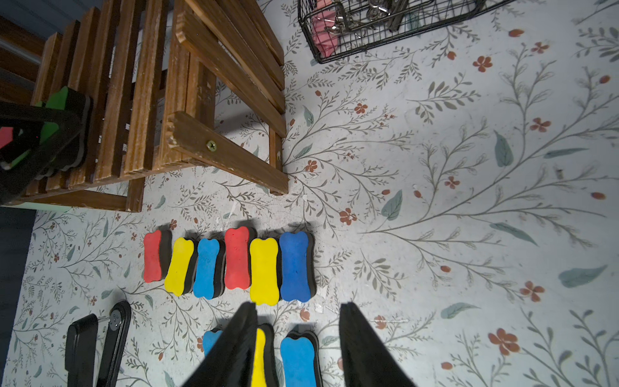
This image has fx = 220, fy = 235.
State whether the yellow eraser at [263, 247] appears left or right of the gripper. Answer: I'd say left.
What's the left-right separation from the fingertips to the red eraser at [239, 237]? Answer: Probably 0.079 m to the left.
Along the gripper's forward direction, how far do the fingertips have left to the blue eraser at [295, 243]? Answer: 0.134 m in the pointing direction.
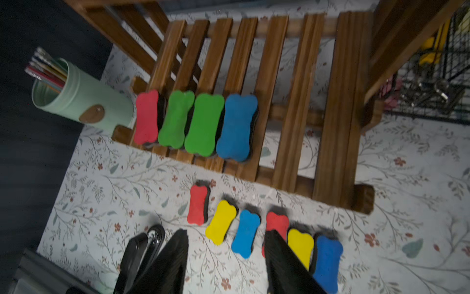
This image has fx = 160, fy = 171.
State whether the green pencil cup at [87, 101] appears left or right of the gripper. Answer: I'd say left.
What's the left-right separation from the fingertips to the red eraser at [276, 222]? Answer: Probably 0.083 m to the right.
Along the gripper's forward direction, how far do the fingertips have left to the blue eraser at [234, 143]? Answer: 0.097 m in the pointing direction.
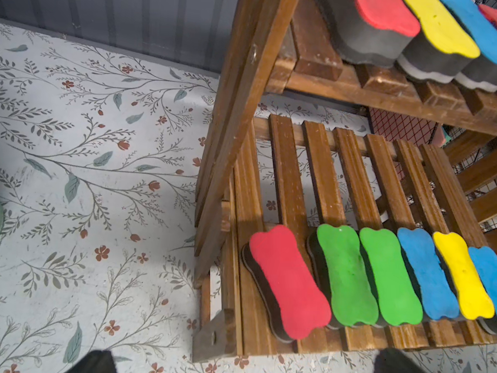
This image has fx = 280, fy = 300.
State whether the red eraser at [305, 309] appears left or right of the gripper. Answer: I'd say right.
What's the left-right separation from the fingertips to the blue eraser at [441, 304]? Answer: Probably 0.156 m to the right.
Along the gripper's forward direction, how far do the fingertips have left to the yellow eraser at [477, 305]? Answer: 0.104 m in the pointing direction.
